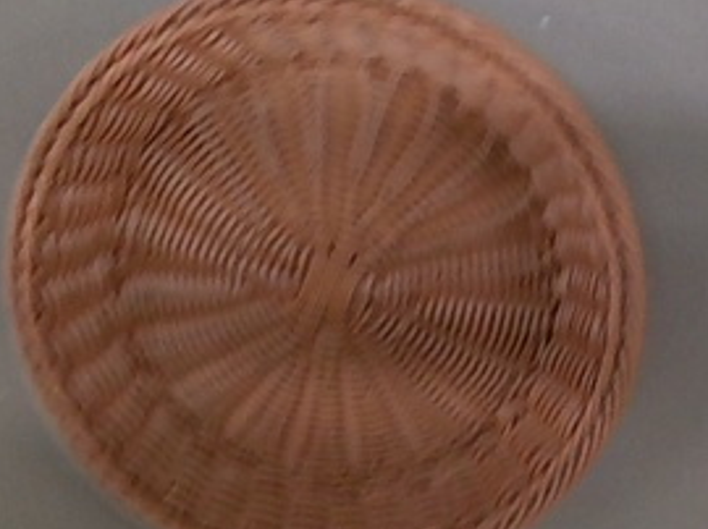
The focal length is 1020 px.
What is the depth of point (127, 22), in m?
0.483
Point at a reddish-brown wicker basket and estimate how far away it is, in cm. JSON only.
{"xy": [318, 276], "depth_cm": 50.7}
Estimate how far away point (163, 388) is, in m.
0.527
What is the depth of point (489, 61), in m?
0.427
